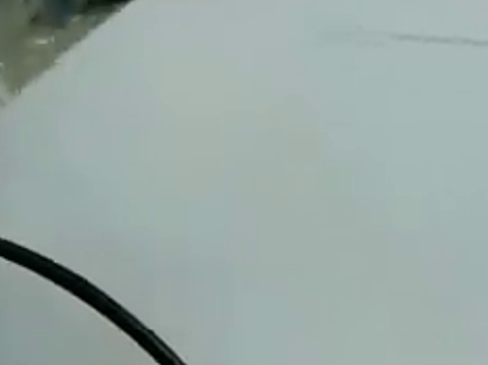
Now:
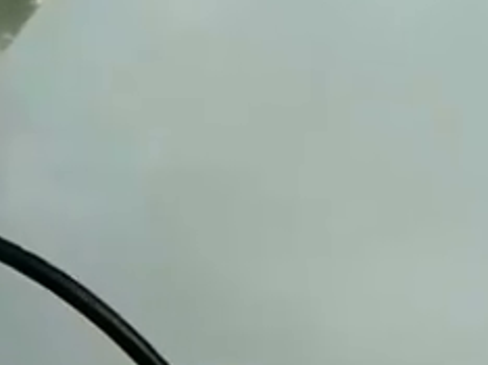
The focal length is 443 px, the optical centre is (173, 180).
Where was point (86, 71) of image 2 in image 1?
[99, 138]
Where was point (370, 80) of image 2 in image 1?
[355, 202]
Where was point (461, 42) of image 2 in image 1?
[438, 181]
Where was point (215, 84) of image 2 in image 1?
[220, 180]
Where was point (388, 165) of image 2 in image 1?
[359, 277]
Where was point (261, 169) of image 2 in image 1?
[251, 263]
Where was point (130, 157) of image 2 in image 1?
[134, 229]
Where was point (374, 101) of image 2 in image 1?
[356, 221]
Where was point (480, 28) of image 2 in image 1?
[457, 170]
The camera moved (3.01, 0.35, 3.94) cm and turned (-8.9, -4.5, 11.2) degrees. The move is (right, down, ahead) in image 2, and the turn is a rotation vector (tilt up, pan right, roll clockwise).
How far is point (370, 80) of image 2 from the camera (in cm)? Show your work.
In image 1: (355, 202)
Lens distortion: too large to triangulate
Estimated depth ≈ 24.2 cm
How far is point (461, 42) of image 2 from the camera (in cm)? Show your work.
In image 1: (438, 181)
Lens distortion: too large to triangulate
Estimated depth ≈ 21.8 cm
